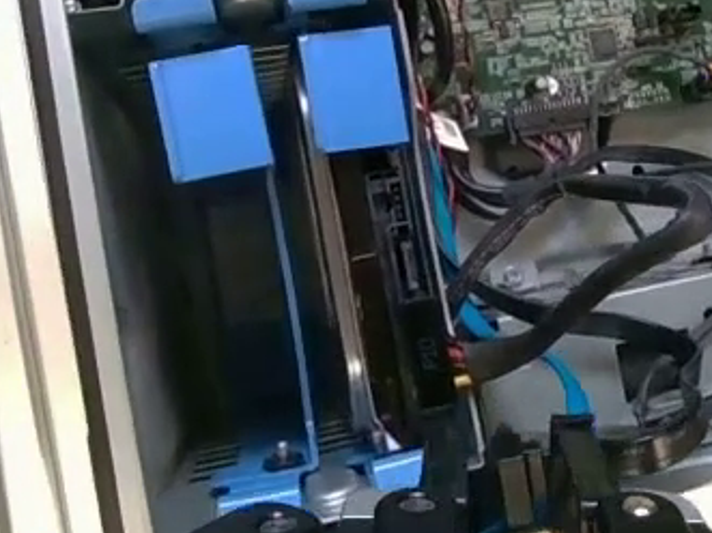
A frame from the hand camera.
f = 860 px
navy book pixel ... not in this picture
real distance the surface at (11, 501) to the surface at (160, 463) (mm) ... 164
